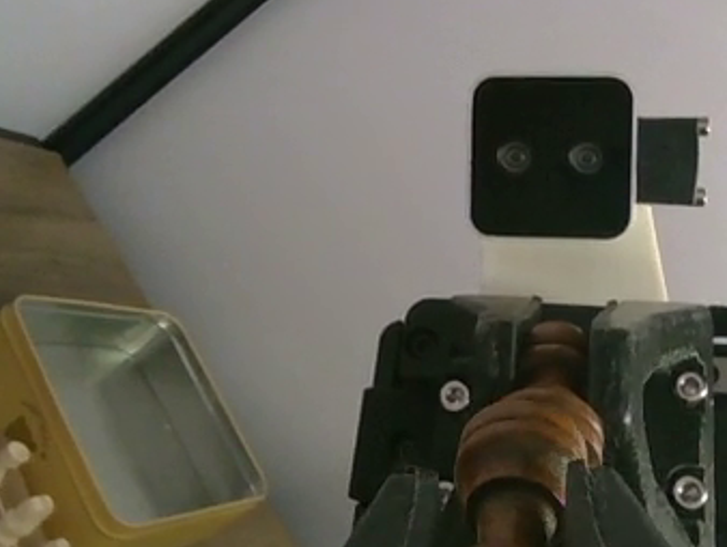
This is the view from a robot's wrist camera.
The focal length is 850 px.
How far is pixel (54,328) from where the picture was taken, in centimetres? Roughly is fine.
69

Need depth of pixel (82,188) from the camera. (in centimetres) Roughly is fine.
98

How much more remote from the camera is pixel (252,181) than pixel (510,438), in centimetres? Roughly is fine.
81

